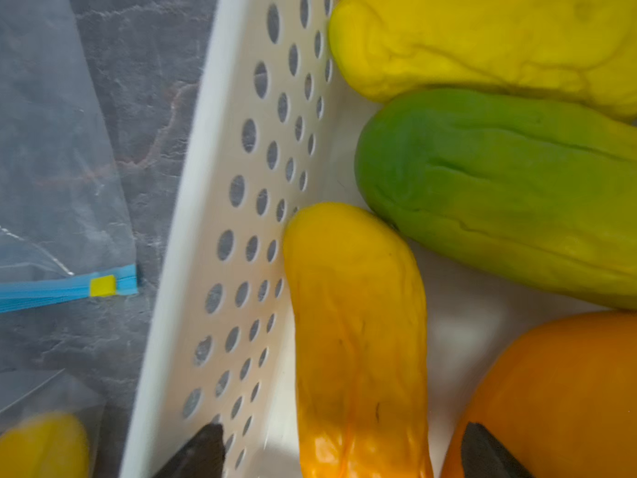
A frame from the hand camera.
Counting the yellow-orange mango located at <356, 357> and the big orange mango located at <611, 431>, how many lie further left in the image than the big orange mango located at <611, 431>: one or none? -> One.
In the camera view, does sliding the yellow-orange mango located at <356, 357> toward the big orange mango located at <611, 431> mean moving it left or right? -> Right.
